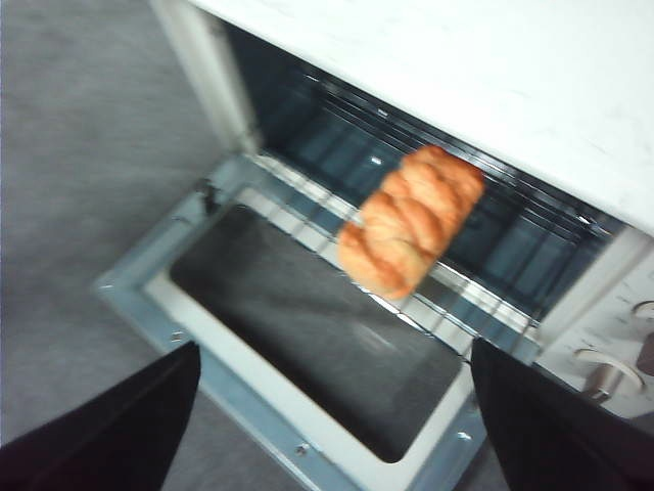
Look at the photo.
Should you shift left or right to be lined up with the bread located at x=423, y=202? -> Pretty sure it's right.
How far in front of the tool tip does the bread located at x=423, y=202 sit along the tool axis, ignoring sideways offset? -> Around 160 mm to go.
